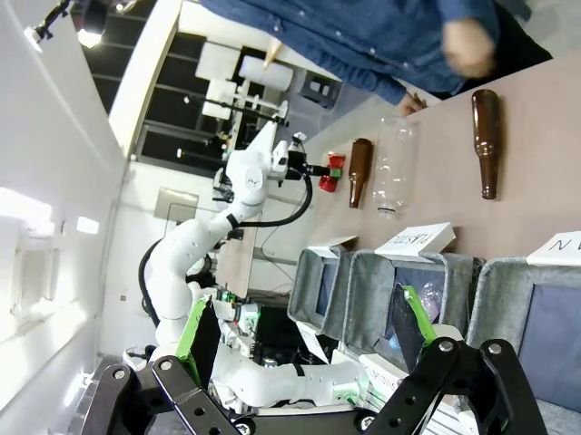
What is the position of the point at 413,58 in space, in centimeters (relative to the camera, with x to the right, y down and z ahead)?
(25.4, -33.2, 56.0)

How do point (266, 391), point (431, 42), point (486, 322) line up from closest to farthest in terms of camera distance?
point (486, 322)
point (431, 42)
point (266, 391)

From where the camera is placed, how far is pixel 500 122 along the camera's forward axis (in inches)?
16.96

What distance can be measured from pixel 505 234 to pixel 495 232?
20 mm

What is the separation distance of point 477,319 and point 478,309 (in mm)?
13

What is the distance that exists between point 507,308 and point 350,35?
541mm

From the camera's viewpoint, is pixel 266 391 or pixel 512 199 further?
pixel 266 391

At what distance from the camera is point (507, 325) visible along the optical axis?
355 mm

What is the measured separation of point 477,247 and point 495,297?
0.410 ft

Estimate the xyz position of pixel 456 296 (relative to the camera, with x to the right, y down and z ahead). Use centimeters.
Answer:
(24.6, 10.1, 42.5)

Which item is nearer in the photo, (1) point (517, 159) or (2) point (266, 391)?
(1) point (517, 159)

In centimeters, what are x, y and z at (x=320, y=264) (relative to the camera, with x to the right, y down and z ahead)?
(10.3, 10.6, 93.3)

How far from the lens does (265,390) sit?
731mm

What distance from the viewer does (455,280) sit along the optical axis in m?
0.42

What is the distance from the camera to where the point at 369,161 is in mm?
801

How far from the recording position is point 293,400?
30.82 inches

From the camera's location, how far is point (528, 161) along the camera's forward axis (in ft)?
1.22

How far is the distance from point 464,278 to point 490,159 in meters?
0.19

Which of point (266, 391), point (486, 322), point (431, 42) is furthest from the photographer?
point (266, 391)

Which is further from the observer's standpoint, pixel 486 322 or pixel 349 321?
pixel 349 321

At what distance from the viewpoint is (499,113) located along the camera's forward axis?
43.1cm

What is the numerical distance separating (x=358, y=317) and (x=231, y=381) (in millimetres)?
340

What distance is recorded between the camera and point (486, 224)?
45.1 cm
